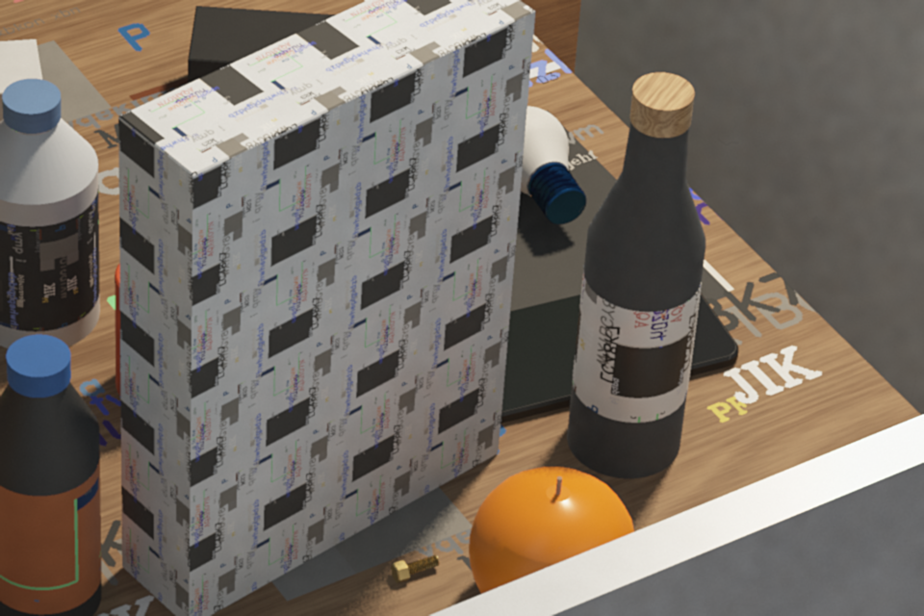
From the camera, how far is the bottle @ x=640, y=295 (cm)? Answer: 181 cm
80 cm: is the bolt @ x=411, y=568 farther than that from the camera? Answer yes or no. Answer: yes
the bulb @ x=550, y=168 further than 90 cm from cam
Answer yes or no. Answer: yes
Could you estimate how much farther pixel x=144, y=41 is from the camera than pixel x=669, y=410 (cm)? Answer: 29 cm
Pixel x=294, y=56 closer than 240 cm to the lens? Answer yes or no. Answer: yes
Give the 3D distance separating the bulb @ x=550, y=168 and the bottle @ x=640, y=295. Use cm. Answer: 23 cm
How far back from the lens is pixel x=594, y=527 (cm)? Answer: 177 cm
